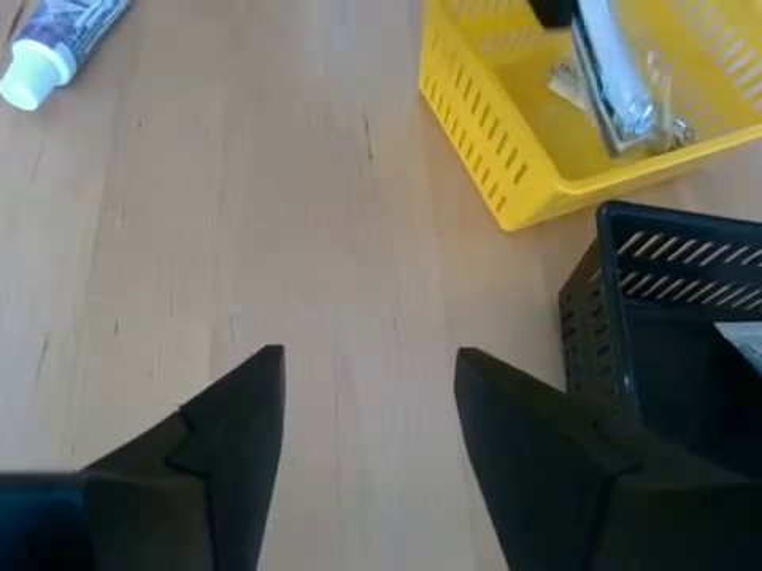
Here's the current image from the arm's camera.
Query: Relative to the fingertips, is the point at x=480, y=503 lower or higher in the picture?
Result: Lower
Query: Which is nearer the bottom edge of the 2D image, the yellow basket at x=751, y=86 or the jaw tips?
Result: The jaw tips
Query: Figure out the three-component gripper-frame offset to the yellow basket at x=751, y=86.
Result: Right 18.8 cm, up 5.9 cm and forward 16.1 cm
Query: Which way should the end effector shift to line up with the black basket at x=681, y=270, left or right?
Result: Right
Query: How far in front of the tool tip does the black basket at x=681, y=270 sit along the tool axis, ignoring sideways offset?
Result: Approx. 9.5 cm
